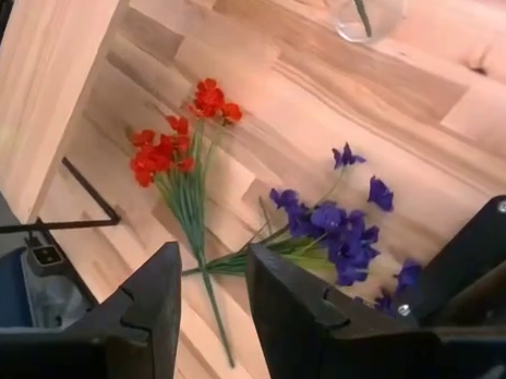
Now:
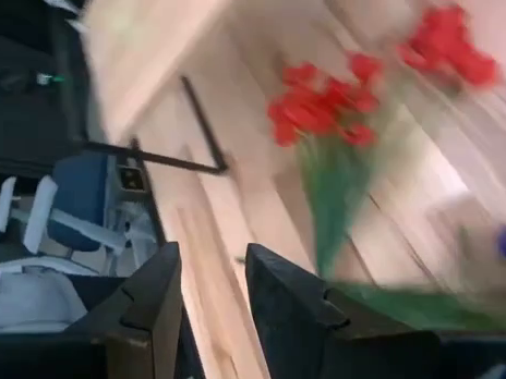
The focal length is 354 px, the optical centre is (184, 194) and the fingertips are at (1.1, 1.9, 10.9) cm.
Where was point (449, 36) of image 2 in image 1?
[214, 95]
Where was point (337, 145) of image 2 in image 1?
[177, 174]
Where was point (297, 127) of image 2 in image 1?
[151, 172]
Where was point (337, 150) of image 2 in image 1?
[179, 178]
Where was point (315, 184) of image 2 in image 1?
[174, 203]
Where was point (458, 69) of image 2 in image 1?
[224, 112]
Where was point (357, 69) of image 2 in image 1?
[174, 126]
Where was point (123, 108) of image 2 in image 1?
[25, 194]
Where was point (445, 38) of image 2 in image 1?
[212, 97]
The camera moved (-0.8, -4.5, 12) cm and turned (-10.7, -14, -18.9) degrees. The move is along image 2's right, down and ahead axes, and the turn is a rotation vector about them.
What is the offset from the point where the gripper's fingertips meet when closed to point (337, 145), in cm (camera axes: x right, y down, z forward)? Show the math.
Same point in image 1: (177, 174)
Lens distortion: small
With the camera's turn undone = (177, 174) rotated by (10.7, 14, 18.9) degrees = (283, 119)
Disparity in x = 283 − 337 = -54 px
Pixels from centre = 283 − 184 = 99 px
Depth = (focal length × move right − pixels from centre × move ahead) / disparity = (354 × (-0.8) − 99 × 12) / (-54) = (-283.2 − 1188) / (-54) = -1471.2 / (-54) = 27.2 cm
Right of the camera = (x − centre x) × depth / focal length = (337 − 184) × 27.2 / 354 = 11.8 cm
Down from the camera = (y − centre y) × depth / focal length = (145 − 194) × 27.2 / 354 = -3.8 cm
Offset = (right, down, depth) − fingertips = (11.8, -3.8, 27.2) − (1.1, 1.9, 10.9) = (10.7, -5.7, 16.3) cm
If I closed now, would that point be between the fingertips? no
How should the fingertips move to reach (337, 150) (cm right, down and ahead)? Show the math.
Same point in image 1: (179, 178)
Lens distortion: small
With the camera's turn undone = (179, 178) rotated by (10.7, 14, 18.9) degrees = (284, 124)
Disparity in x = 284 − 337 = -53 px
Pixels from centre = 284 − 184 = 100 px
Depth = (focal length × move right − pixels from centre × move ahead) / disparity = (354 × (-0.8) − 100 × 12) / (-53) = (-283.2 − 1200) / (-53) = -1483.2 / (-53) = 28.0 cm
Right of the camera = (x − centre x) × depth / focal length = (337 − 184) × 28.0 / 354 = 12.1 cm
Down from the camera = (y − centre y) × depth / focal length = (150 − 194) × 28.0 / 354 = -3.5 cm
Offset = (right, down, depth) − fingertips = (12.1, -3.5, 28.0) − (1.1, 1.9, 10.9) = (11.0, -5.4, 17.1) cm
If I closed now, would that point be between the fingertips? no
